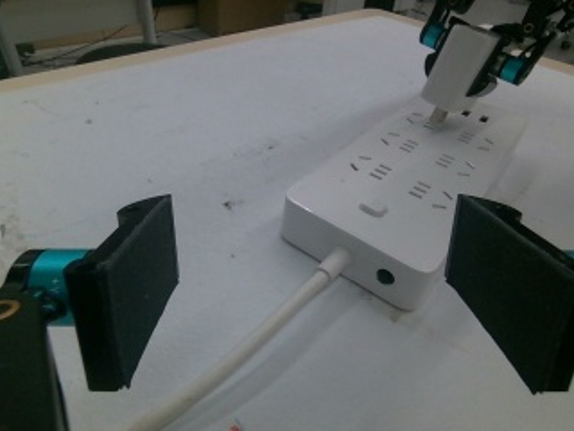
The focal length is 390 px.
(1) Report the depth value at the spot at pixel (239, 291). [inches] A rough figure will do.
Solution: 8 inches
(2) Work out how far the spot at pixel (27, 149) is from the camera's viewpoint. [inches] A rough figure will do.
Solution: 11 inches
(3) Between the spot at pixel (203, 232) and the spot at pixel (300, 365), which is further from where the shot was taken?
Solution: the spot at pixel (203, 232)
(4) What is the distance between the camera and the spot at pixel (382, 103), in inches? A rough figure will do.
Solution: 15 inches
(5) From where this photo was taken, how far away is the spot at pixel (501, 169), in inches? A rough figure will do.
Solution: 11 inches
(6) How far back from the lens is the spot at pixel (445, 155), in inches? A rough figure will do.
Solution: 10 inches
